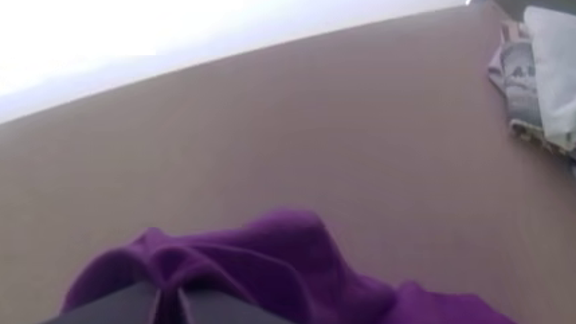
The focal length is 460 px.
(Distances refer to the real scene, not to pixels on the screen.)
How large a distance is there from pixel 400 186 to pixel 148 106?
0.274m

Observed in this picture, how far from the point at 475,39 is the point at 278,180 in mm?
452

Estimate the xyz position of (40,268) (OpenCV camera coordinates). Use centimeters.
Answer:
(-20.0, 8.9, 33.5)

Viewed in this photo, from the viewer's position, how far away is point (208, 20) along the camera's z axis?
76.9 cm

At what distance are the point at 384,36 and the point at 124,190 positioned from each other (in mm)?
414

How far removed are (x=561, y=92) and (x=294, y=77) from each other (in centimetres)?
35.4

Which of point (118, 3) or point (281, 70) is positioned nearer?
point (281, 70)

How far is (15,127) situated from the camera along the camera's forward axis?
0.408m

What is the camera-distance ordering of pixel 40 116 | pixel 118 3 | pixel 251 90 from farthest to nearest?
pixel 118 3
pixel 251 90
pixel 40 116

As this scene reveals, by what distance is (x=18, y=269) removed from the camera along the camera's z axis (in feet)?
1.078

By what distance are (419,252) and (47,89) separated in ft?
2.051

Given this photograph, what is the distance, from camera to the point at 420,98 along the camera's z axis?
56.4 centimetres

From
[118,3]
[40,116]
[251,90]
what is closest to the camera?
[40,116]

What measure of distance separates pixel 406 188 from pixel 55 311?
35.4cm

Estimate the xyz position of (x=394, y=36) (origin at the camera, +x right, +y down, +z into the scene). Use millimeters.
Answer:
(155, -172, 627)

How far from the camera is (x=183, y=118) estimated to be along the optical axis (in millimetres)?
460

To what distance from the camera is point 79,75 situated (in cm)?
71.2

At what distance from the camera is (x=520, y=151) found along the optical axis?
1.833 ft

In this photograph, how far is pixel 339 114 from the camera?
51.3 centimetres

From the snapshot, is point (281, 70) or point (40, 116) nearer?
point (40, 116)

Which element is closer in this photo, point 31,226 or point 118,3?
point 31,226

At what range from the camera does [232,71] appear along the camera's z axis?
0.515m

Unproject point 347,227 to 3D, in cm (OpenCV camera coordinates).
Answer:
(5.7, 6.0, 43.1)
